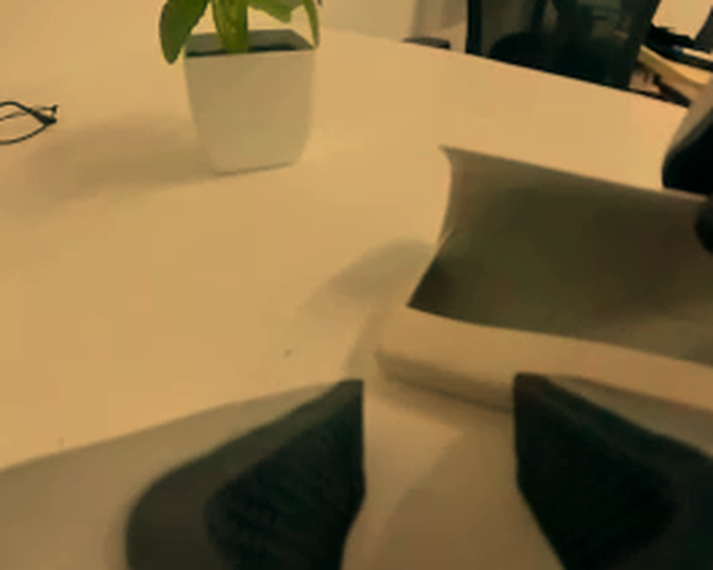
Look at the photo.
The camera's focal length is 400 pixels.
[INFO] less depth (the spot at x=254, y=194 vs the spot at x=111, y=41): The spot at x=254, y=194.
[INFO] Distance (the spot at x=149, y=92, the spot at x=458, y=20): 118 cm.
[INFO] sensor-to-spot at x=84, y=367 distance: 13 cm.
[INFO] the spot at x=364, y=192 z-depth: 21 cm.
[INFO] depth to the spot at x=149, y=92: 30 cm.
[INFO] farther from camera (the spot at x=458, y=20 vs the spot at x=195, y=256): The spot at x=458, y=20.
